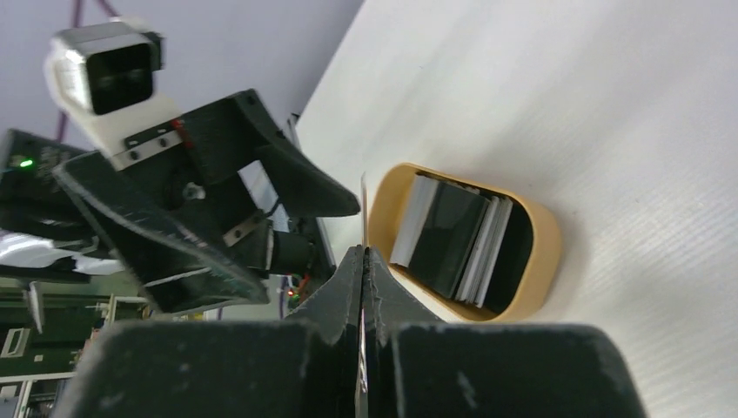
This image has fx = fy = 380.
- the surface at (88, 23) z-depth: 52.3 cm
- the surface at (182, 172) or the surface at (296, 326) in front: the surface at (296, 326)
- est. distance the surface at (432, 94) to the surface at (537, 235): 22.6 cm
- estimated depth of the surface at (514, 302): 25.0 cm
- nearer the camera, the surface at (432, 94) or the surface at (537, 235): the surface at (537, 235)
